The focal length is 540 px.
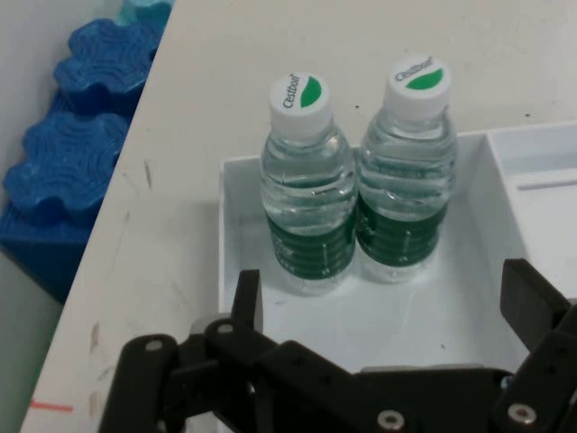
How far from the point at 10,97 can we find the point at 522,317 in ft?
1.892

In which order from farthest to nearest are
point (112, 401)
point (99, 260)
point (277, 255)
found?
1. point (99, 260)
2. point (277, 255)
3. point (112, 401)

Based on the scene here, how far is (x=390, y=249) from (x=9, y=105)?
0.447 meters

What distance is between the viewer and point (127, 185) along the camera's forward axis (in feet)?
1.604

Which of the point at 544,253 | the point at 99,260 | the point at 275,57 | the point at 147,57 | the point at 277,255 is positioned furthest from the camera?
the point at 147,57

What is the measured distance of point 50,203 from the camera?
53.2 centimetres

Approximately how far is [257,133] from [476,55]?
0.234 meters

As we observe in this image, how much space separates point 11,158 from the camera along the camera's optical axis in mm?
585

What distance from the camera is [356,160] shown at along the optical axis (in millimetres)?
326

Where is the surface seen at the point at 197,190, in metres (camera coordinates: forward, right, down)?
(0.480, -0.080, -0.022)

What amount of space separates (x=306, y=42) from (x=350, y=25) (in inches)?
2.04

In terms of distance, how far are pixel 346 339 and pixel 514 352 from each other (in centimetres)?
11.4

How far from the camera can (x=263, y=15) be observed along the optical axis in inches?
23.89

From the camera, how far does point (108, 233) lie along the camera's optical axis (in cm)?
46.2

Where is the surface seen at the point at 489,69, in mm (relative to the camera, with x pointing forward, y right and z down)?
(534, 195, -143)

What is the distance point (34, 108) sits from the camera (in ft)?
2.050

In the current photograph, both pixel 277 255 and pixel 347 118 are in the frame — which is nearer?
pixel 277 255

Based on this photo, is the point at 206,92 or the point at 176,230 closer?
the point at 176,230

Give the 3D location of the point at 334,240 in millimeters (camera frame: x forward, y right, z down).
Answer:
(345, 28, 16)

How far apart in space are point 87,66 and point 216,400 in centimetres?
57.5

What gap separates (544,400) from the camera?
0.324ft

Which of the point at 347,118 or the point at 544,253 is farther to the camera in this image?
the point at 347,118

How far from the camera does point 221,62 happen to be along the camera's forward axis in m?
0.570
